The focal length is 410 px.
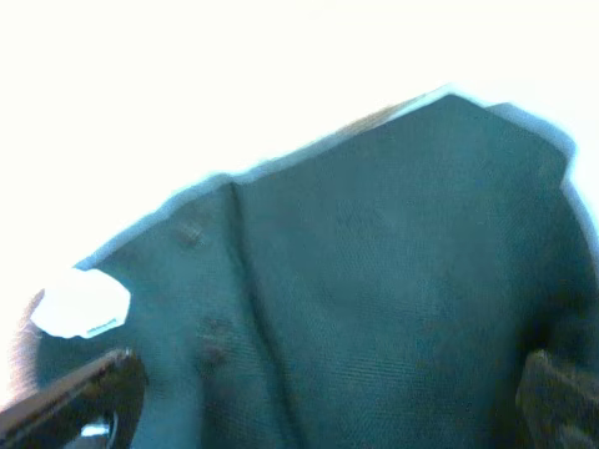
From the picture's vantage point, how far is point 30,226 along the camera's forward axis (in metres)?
0.34

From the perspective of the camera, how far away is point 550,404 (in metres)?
0.08

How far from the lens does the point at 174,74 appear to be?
1.056 ft

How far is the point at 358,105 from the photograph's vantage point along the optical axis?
27.0cm

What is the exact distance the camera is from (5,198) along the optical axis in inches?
13.82

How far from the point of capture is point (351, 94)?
0.899ft

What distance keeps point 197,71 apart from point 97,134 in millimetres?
94

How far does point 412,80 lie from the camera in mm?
262

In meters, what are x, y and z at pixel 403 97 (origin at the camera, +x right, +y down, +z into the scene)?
(0.069, -0.083, 0.261)

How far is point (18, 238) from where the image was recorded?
340 millimetres

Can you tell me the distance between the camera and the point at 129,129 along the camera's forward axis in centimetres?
32.8

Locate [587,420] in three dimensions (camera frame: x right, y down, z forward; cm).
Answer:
(5.2, 3.6, 6.9)

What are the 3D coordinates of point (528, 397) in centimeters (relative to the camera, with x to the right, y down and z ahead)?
(5.3, 4.0, 8.9)
